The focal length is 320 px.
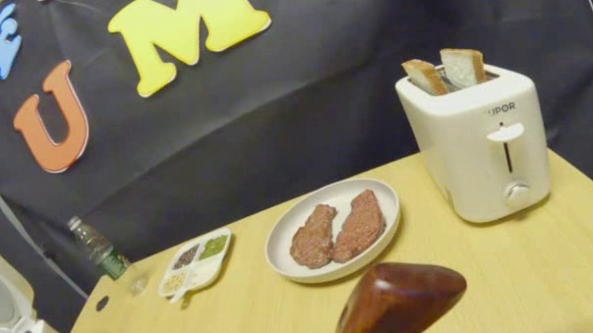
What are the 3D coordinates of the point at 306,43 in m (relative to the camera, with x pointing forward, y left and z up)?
(0.613, -0.009, 0.290)

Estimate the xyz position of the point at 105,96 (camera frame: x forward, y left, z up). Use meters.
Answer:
(0.702, 0.507, 0.229)

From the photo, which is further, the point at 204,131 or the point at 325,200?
the point at 204,131

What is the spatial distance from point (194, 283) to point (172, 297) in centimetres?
6.5

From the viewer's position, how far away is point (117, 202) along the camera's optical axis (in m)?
0.793

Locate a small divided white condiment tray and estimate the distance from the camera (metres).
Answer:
(196, 259), 0.570 metres

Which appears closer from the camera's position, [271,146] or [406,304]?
[406,304]

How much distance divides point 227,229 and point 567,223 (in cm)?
56.9

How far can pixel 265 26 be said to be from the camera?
614 millimetres

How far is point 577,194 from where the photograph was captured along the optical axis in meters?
0.256

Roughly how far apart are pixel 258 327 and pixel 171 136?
550 mm

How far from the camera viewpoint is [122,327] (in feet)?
1.654

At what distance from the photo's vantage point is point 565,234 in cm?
22.5

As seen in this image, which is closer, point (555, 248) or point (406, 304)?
point (406, 304)

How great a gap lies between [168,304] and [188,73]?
545mm

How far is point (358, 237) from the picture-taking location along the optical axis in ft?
1.273

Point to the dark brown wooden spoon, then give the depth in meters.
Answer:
(381, 326), 0.079 meters

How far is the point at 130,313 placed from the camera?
1.765 feet

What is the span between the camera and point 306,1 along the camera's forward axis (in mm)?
581
